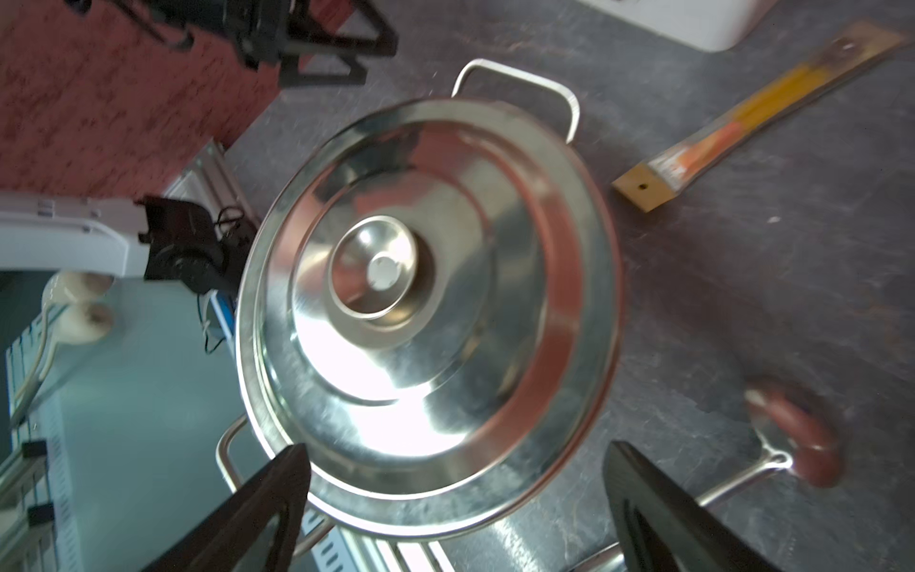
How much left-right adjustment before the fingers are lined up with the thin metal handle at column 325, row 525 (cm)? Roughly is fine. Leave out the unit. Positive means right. -8
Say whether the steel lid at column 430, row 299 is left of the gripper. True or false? true
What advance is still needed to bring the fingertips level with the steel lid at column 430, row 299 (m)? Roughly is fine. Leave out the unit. 0.10
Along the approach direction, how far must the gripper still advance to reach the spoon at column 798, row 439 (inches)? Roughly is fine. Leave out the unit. 4
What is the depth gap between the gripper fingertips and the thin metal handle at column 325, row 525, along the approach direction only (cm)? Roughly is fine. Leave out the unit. 5
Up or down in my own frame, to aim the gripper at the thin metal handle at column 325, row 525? down
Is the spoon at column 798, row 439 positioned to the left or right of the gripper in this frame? right
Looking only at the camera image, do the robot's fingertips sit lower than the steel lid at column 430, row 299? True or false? true
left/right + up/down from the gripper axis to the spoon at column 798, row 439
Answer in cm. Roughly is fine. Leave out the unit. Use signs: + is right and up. (25, -11)
